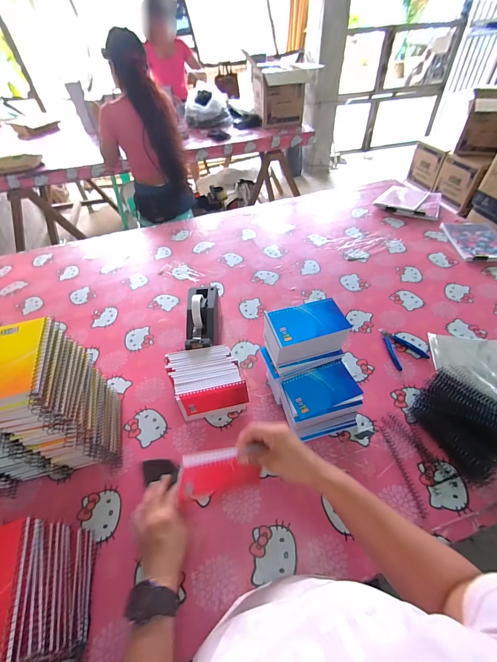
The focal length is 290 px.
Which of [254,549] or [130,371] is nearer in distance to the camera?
[254,549]

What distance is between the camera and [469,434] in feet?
1.753

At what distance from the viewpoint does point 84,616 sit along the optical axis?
40.9 centimetres

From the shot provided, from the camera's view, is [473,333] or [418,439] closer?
[418,439]

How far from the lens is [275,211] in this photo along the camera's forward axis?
1.303 meters

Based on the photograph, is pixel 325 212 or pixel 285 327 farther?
pixel 325 212

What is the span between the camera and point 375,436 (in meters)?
0.572

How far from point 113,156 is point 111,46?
43.7 cm

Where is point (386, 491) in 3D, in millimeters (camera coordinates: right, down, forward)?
(242, 283, 510)

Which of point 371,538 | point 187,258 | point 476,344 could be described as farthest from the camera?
point 187,258

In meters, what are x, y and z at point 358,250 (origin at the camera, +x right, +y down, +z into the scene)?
(0.370, -0.272, 0.983)

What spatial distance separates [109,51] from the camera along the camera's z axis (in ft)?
4.214

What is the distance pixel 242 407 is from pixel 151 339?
12.52 inches

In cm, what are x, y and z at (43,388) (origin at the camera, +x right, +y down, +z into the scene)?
(-26.6, 7.4, 37.8)

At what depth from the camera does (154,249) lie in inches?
41.62

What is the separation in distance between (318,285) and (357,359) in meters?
0.286

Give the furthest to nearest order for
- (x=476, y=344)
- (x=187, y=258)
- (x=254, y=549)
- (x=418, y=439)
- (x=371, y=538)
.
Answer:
(x=187, y=258)
(x=476, y=344)
(x=418, y=439)
(x=254, y=549)
(x=371, y=538)

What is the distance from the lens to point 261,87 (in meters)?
1.924

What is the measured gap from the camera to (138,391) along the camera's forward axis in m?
0.669

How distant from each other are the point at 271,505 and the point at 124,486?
27.3 centimetres

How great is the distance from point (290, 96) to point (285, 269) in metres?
1.593

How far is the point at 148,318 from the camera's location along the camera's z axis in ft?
2.707

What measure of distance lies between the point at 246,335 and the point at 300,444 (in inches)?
15.80
